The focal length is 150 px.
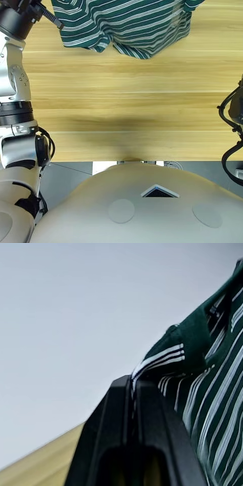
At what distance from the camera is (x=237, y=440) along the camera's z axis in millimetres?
163

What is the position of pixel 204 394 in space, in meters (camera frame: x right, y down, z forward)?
(0.070, 0.025, 0.128)

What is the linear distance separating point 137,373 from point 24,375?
2.089ft

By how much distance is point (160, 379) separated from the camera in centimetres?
8.9

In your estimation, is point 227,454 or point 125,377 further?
point 227,454

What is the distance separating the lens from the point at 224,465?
15.6cm

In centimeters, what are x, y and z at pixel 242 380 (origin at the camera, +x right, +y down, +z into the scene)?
(12.9, 1.7, 16.3)

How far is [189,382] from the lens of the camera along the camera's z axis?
0.111 meters

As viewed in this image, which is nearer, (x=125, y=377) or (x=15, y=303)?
(x=125, y=377)

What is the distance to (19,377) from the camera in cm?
57.9

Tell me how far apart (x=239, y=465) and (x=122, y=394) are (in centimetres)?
19.9

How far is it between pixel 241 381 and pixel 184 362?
0.119m

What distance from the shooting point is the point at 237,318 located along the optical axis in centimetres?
17.1

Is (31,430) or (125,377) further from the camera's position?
(31,430)

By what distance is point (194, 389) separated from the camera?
11.7cm

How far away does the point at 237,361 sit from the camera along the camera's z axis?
0.157 meters

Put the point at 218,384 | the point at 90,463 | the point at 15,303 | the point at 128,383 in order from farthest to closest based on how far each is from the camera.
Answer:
the point at 15,303
the point at 218,384
the point at 128,383
the point at 90,463

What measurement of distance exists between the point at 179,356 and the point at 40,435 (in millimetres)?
721

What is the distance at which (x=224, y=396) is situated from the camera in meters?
0.146

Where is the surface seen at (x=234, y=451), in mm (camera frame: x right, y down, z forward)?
(124, 96, 163)

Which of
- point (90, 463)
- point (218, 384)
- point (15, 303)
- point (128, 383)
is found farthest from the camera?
point (15, 303)

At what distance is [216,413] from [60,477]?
0.537 m

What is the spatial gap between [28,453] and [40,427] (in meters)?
0.109
